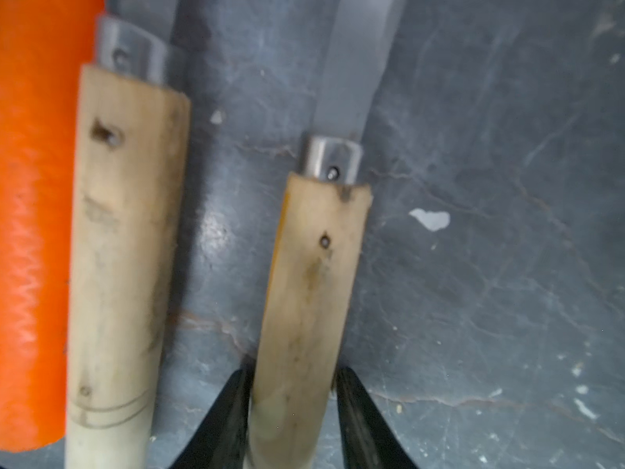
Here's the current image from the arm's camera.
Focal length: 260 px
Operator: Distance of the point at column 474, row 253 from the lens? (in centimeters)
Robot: Around 8.2 centimeters.
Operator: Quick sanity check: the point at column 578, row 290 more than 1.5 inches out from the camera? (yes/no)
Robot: Yes.
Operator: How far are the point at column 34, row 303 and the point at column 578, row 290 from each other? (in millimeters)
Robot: Around 156 millimeters.
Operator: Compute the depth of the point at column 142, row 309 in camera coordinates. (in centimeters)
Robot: Around 6.3 centimeters.
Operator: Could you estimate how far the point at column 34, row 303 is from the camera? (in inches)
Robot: Around 2.4 inches.
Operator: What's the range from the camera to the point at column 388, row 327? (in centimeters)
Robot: Around 9.0 centimeters.
